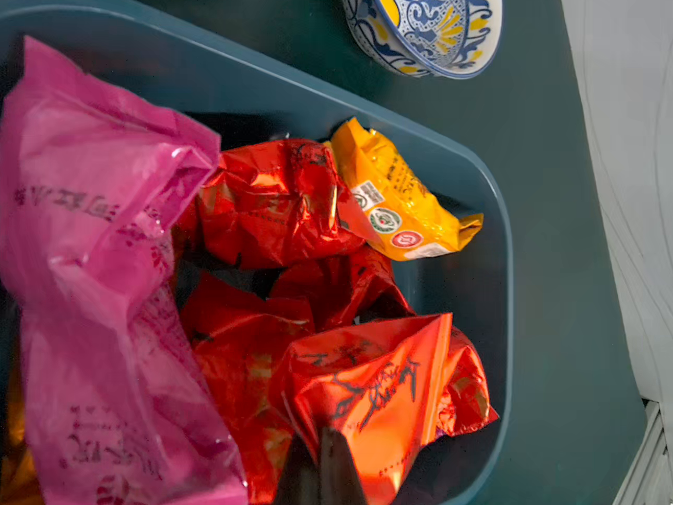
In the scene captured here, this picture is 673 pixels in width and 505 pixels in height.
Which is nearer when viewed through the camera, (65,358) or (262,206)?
(65,358)

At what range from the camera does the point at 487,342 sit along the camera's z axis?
197 mm

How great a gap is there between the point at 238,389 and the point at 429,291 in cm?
14.7

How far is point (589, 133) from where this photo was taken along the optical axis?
0.462m

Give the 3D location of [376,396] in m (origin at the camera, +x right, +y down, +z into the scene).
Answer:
(0.010, 0.036, 0.093)

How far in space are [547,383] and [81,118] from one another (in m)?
0.412

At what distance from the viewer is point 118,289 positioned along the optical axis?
8.1 centimetres

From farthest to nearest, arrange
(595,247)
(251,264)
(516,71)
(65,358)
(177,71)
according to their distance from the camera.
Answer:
(595,247) → (516,71) → (251,264) → (177,71) → (65,358)

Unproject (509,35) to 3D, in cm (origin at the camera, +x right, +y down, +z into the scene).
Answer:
(16.3, -19.3, 34.2)

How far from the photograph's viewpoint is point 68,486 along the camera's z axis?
0.271 ft

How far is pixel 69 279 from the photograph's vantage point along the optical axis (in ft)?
0.244

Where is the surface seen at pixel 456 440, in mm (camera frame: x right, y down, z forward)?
(63, 93, 187)

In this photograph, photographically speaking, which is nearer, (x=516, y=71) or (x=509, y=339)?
(x=509, y=339)

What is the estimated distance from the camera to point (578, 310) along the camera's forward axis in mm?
398

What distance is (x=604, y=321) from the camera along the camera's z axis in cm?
43.8

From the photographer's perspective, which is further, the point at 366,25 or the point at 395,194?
the point at 366,25

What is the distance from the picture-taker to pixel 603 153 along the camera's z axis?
1.508ft

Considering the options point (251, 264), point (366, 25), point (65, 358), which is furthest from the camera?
point (366, 25)

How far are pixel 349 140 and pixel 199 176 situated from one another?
0.234 feet

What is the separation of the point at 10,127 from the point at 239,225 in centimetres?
6.8

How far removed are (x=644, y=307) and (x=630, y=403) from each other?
12.1 centimetres

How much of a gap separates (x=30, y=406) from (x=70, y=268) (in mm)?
35

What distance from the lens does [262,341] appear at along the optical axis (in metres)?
0.128
